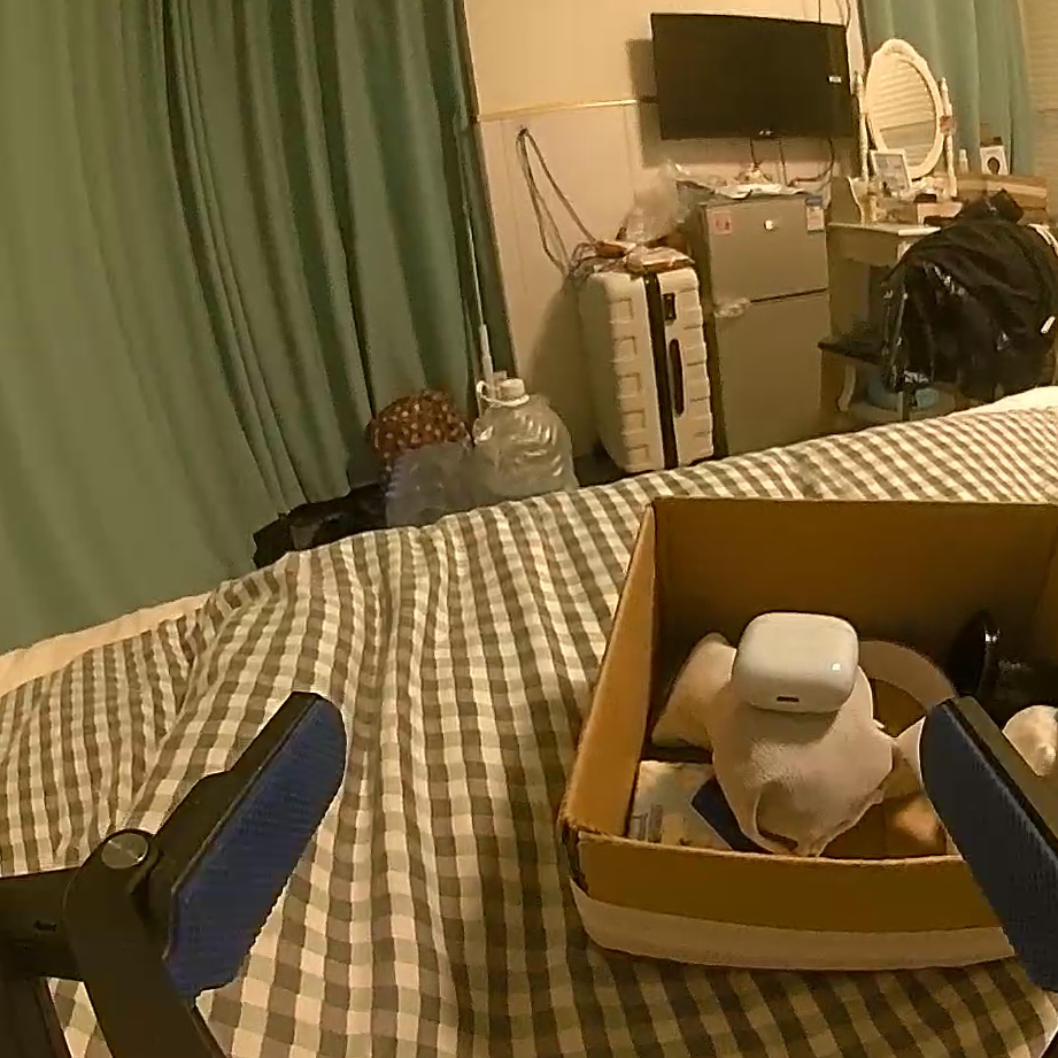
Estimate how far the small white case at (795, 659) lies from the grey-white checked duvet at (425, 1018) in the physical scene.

0.191 m

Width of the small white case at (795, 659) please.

0.047 m

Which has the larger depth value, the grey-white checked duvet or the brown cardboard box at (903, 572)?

The brown cardboard box

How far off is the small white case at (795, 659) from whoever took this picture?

0.258 m

